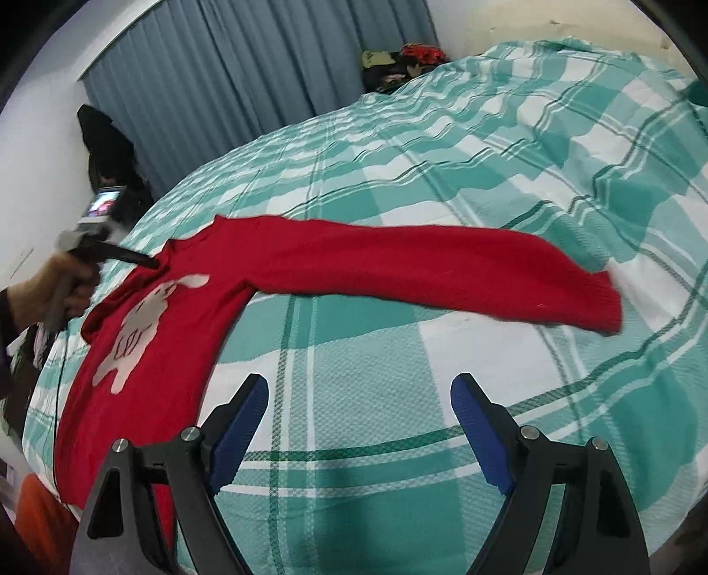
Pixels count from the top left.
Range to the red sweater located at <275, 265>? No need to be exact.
The camera is separated from the red sweater located at <275, 265> by 270 millimetres.
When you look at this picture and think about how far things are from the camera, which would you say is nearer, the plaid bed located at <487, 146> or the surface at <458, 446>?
In the comparison between the plaid bed located at <487, 146> and the surface at <458, 446>, the closer to the camera is the surface at <458, 446>.
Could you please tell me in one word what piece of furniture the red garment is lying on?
Bed
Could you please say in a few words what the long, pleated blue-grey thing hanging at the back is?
A curtain
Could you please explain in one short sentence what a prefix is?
A prefix is a word part added to the beginning of a word to change its meaning.
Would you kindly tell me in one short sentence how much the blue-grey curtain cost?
I can't tell the curtain's price from a photo.
